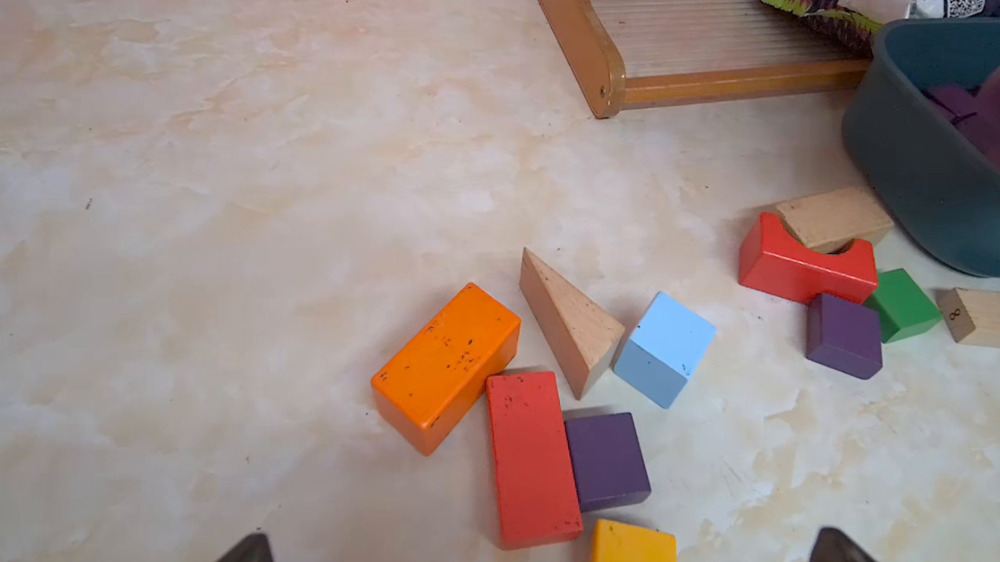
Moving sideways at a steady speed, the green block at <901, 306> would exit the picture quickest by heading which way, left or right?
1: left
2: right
2
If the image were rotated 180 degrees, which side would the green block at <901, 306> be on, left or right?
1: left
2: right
1
